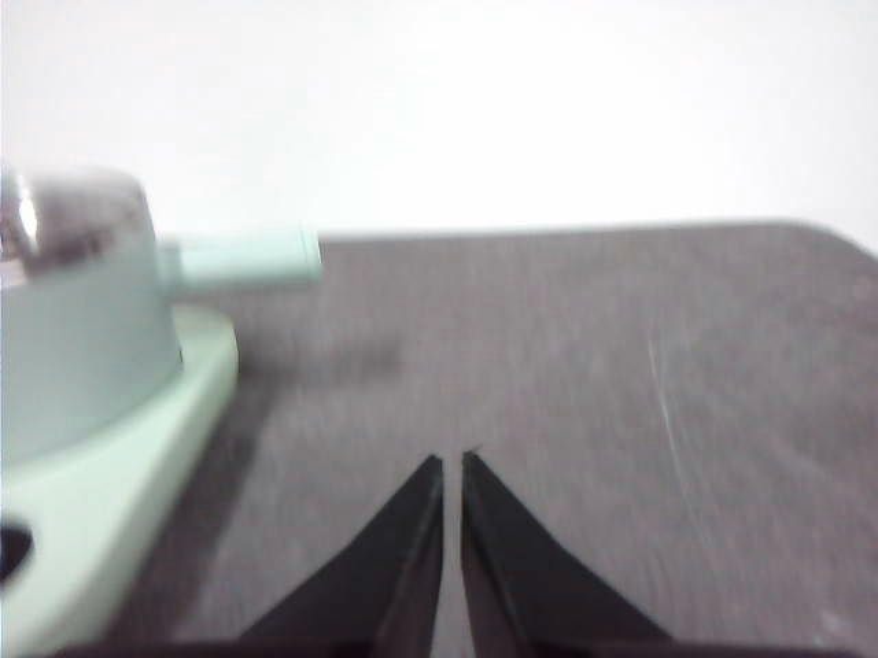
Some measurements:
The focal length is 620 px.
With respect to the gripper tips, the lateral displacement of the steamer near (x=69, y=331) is 166 mm left.
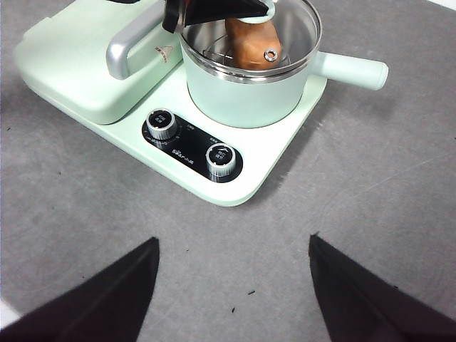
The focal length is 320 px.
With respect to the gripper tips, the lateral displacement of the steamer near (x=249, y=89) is 15 mm right.
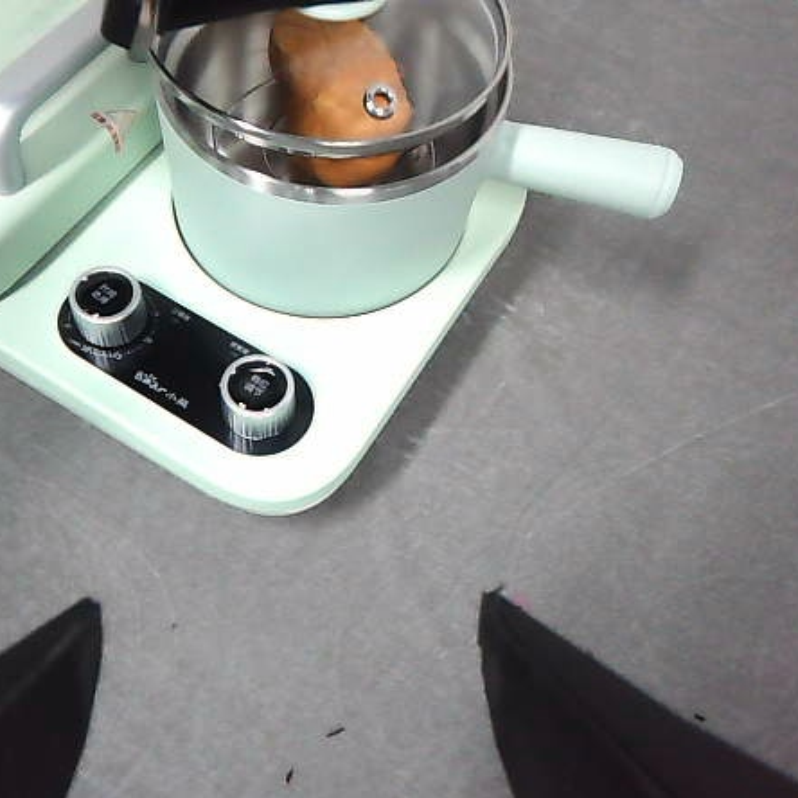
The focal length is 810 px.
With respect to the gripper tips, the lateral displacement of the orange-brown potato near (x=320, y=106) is 13 mm right.
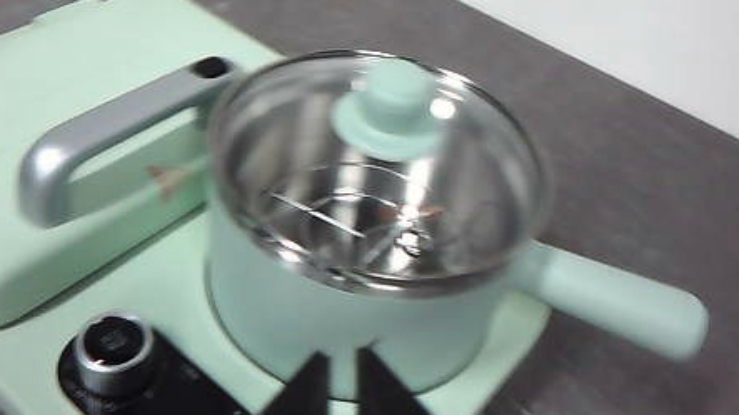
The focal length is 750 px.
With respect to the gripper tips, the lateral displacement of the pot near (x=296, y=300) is 19 mm left.
